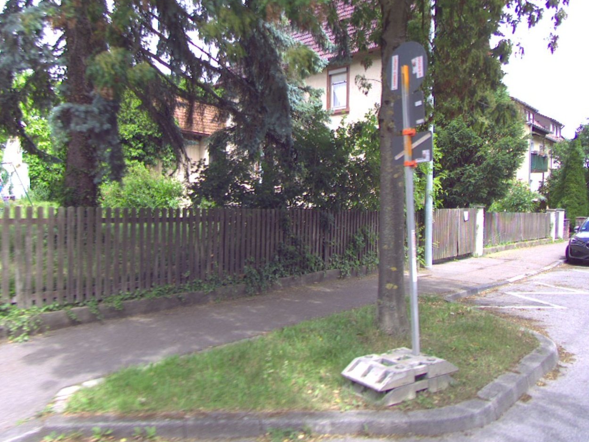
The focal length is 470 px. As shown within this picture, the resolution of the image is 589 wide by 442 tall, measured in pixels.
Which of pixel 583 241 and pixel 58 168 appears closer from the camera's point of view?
pixel 583 241

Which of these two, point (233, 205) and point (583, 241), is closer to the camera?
point (233, 205)

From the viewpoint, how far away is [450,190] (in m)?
16.0

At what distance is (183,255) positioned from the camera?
629cm

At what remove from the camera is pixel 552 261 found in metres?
14.2

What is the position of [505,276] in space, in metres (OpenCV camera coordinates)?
(4.55, 1.16, 10.94)

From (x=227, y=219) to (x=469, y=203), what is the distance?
11.8m

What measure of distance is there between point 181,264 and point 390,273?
4.79 meters

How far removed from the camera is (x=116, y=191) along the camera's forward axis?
18417 mm

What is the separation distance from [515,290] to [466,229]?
187 inches

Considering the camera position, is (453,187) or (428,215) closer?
(428,215)

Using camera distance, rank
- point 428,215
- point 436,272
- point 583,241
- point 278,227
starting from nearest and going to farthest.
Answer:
1. point 278,227
2. point 436,272
3. point 428,215
4. point 583,241

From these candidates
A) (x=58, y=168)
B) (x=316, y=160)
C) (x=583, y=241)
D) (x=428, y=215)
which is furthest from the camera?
(x=58, y=168)

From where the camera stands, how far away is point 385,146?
9600 mm

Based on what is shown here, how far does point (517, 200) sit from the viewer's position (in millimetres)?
22995

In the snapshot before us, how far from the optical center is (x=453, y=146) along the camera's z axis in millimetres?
16109

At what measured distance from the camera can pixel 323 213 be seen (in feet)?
28.7

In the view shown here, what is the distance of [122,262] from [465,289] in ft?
19.3

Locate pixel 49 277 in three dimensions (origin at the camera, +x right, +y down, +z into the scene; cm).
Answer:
(-265, 59, 482)

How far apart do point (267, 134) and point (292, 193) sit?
5.84 ft

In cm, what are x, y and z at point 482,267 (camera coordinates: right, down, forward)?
(459, 109, 1237)

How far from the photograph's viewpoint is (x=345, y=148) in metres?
8.37

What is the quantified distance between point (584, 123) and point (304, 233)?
29.5 meters
